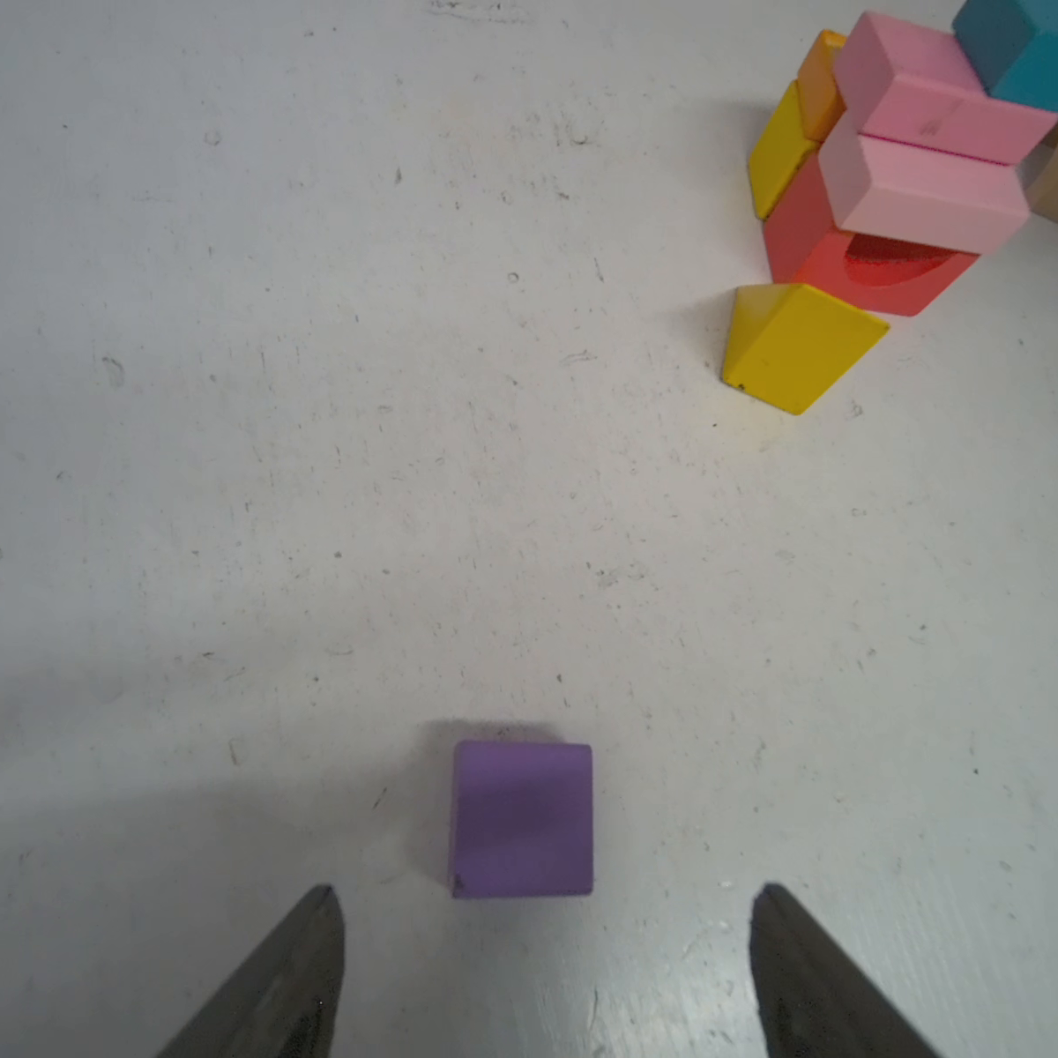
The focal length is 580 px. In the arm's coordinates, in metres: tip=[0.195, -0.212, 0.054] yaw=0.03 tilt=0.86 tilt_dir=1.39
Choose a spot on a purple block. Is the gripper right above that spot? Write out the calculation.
Purple block: pixel (519, 784)
Where the gripper would land: (501, 902)
Offset right in the image: about 0.004 m
Offset up in the image: about 0.021 m
Image right, in the arm's axes = (cos(yaw), sin(yaw)) = (cos(0.03), sin(0.03)) = (1.000, 0.030)
Image up, in the arm's axes = (-sin(yaw), cos(yaw)) = (-0.030, 1.000)
Move = offset right * image right + offset up * image up = 0.004 * (1.000, 0.030) + 0.021 * (-0.030, 1.000) = (0.003, 0.021) m
Target = tip + move = (0.195, -0.212) + (0.003, 0.021) = (0.198, -0.191) m
Length of the move = sqrt(0.003^2 + 0.021^2) = 0.021 m
Lined up (within 0.02 m)? 0.021 >= 0.02, so no
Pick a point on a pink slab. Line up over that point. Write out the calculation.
Pink slab: pixel (913, 93)
Where the gripper would land: (501, 902)
Offset right in the image: about 0.106 m
Offset up in the image: about 0.193 m
Image right, in the arm's axes = (cos(yaw), sin(yaw)) = (cos(0.03), sin(0.03)) = (1.000, 0.030)
Image up, in the arm's axes = (-sin(yaw), cos(yaw)) = (-0.030, 1.000)
Move = offset right * image right + offset up * image up = 0.106 * (1.000, 0.030) + 0.193 * (-0.030, 1.000) = (0.100, 0.196) m
Target = tip + move = (0.195, -0.212) + (0.100, 0.196) = (0.295, -0.016) m
Length of the move = sqrt(0.100^2 + 0.196^2) = 0.220 m
Lined up before the move (within 0.02 m)? 0.220 >= 0.02, so no
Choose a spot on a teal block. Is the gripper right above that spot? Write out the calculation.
Teal block: pixel (1037, 49)
Where the gripper would land: (501, 902)
Offset right in the image: about 0.130 m
Offset up in the image: about 0.195 m
Image right, in the arm's axes = (cos(yaw), sin(yaw)) = (cos(0.03), sin(0.03)) = (1.000, 0.030)
Image up, in the arm's axes = (-sin(yaw), cos(yaw)) = (-0.030, 1.000)
Move = offset right * image right + offset up * image up = 0.130 * (1.000, 0.030) + 0.195 * (-0.030, 1.000) = (0.124, 0.199) m
Target = tip + move = (0.195, -0.212) + (0.124, 0.199) = (0.319, -0.013) m
Length of the move = sqrt(0.124^2 + 0.199^2) = 0.234 m
Lined up (within 0.02 m)? 0.234 >= 0.02, so no
